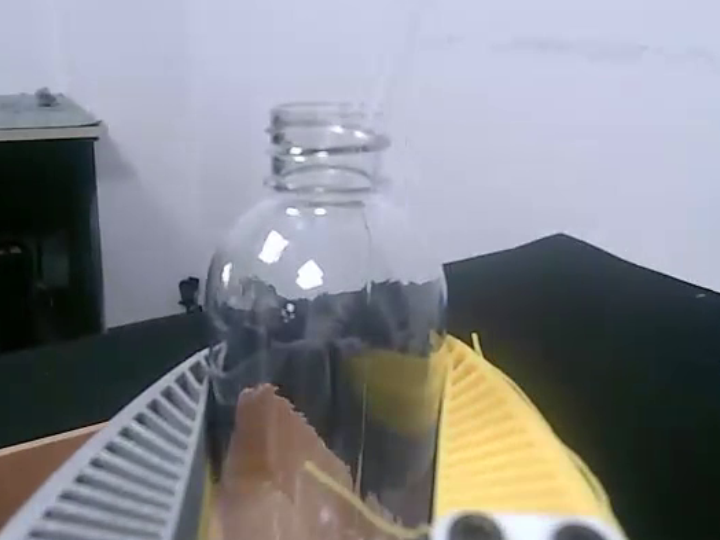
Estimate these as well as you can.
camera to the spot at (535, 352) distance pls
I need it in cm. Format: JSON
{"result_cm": 53.8}
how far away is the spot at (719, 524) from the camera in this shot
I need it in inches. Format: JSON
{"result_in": 14.3}
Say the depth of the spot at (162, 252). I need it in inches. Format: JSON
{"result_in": 71.4}
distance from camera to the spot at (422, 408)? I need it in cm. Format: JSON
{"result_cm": 10.6}
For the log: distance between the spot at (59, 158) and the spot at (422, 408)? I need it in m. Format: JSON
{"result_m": 1.643}
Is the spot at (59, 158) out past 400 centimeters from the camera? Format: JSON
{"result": false}
